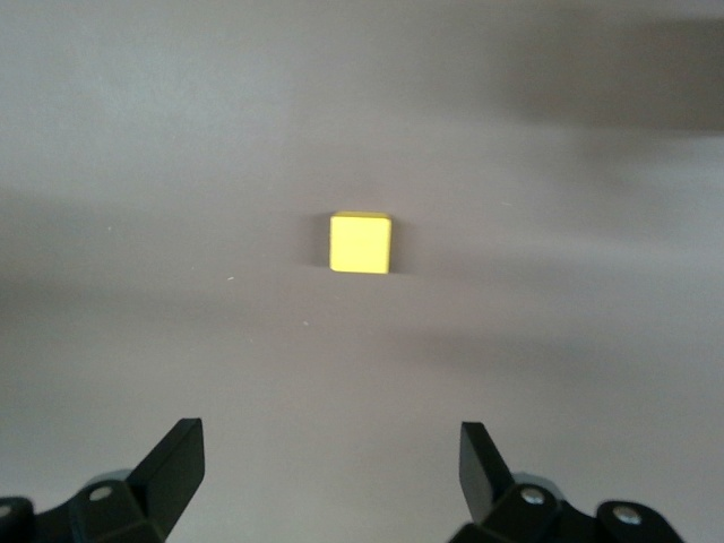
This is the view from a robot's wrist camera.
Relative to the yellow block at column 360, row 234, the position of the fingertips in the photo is lower.
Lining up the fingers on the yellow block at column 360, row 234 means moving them 9mm to the right and 67mm up.
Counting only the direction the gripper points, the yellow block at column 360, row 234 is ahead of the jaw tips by 228mm.
